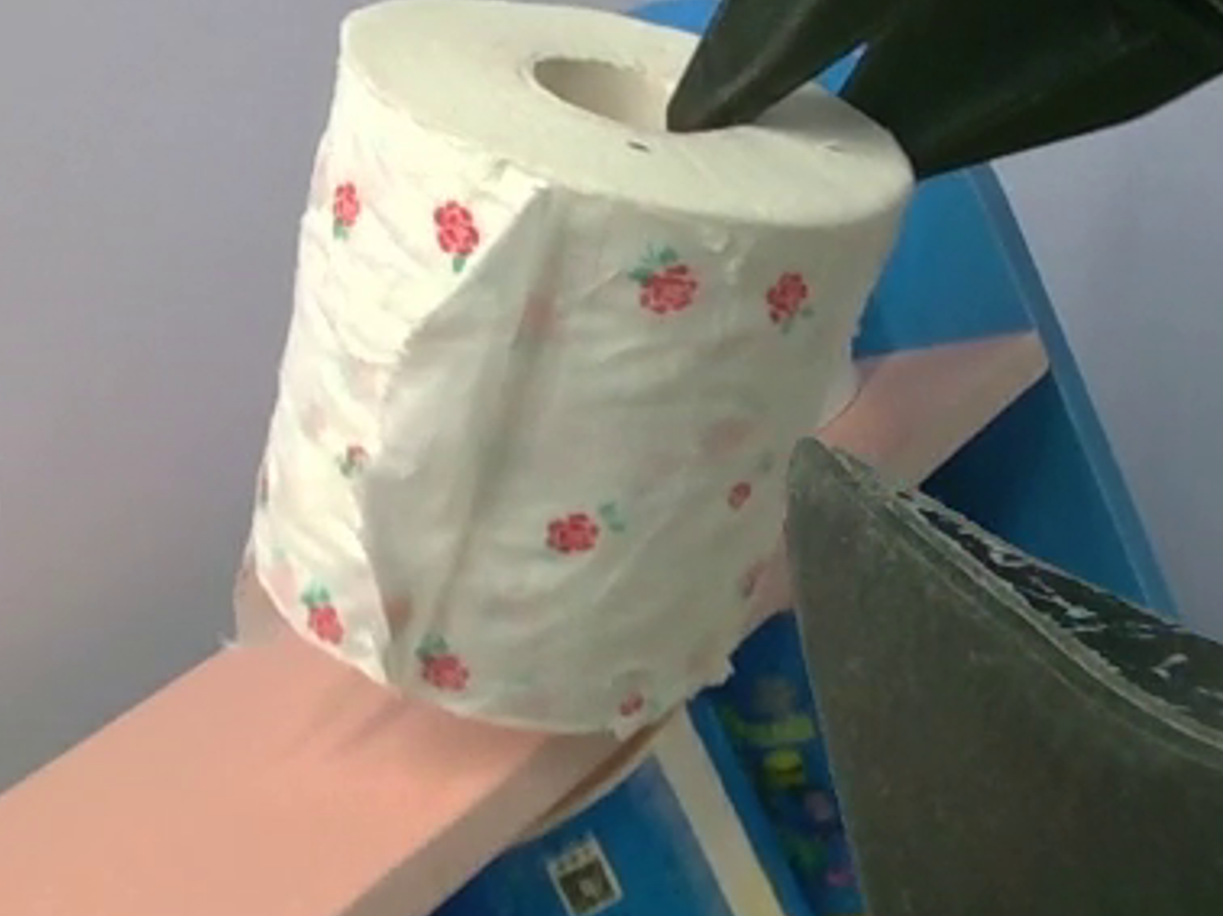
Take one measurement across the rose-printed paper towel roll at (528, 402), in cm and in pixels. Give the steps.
Real size ≈ 14.9 cm
Opposite edges: (430, 699), (654, 27)
Size in pixels = √((654 - 430)² + (699 - 27)²) = 708 px
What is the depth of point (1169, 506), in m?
0.67
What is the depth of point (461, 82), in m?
0.26
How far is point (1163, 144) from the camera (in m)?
0.61
